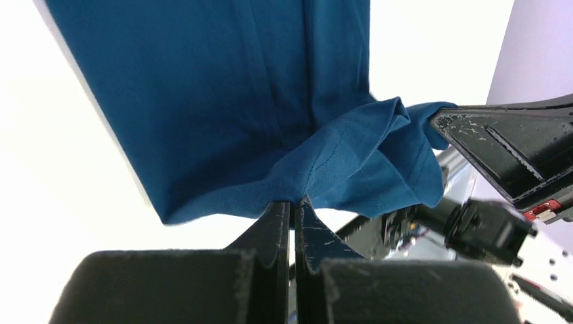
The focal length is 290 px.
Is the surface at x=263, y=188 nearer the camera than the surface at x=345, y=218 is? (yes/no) Yes
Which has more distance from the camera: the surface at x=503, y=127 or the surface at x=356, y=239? The surface at x=356, y=239
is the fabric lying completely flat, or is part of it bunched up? part of it is bunched up and folded over near the grippers.
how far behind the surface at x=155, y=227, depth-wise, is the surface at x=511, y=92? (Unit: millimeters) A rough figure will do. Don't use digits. Three hundred eighty-nine millimetres
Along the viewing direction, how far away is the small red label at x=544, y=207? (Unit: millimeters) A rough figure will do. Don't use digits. One hundred eighty-nine millimetres
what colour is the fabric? the fabric is dark blue.
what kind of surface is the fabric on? it's on a plain white surface, like a tabletop.
